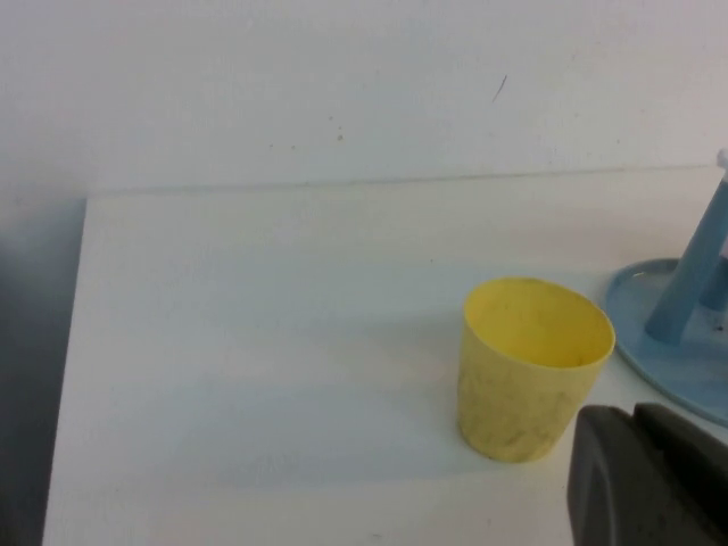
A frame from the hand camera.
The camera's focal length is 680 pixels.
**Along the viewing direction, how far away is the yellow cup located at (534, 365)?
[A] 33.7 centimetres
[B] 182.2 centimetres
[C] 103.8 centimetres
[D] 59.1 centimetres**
[A]

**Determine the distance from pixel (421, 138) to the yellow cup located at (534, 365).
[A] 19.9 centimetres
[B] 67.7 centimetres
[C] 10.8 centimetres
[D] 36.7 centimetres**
[D]

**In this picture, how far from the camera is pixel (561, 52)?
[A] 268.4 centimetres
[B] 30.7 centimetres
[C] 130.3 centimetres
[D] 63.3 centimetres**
[D]

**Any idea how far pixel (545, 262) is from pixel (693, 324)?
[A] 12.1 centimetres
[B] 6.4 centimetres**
[A]

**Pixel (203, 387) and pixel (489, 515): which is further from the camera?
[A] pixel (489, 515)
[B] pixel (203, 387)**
[B]

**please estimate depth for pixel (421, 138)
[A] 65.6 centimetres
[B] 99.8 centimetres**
[A]

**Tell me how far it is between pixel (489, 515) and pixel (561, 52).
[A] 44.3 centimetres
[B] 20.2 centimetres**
[A]

